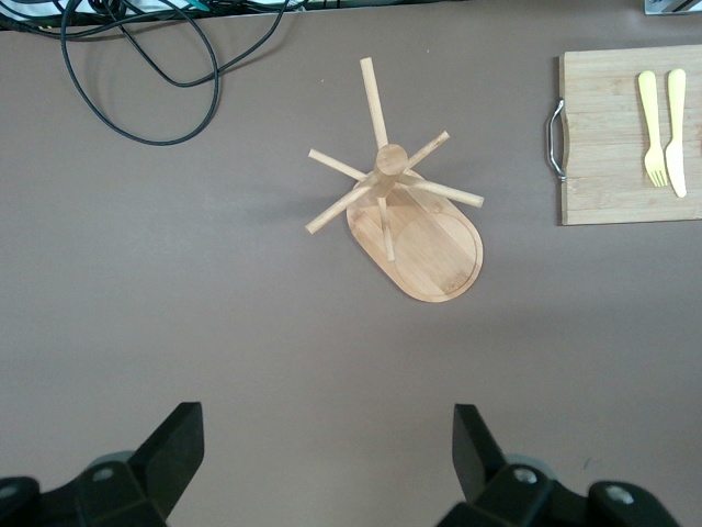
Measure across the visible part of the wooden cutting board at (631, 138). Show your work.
True size ≈ 23.9 cm
Edge pixels: (630, 49), (632, 222)
Apparent size = √((632 - 630)² + (222 - 49)²) = 173 px
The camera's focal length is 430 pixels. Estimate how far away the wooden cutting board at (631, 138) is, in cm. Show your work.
Depth = focal length × true size / apparent size = 430 × 23.9 / 173 = 59.4 cm
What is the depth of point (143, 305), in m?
0.629
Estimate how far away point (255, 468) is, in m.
0.643
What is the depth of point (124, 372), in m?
0.635
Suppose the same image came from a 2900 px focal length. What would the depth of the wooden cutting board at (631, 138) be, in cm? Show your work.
Depth = focal length × true size / apparent size = 2900 × 23.9 / 173 = 400.6 cm
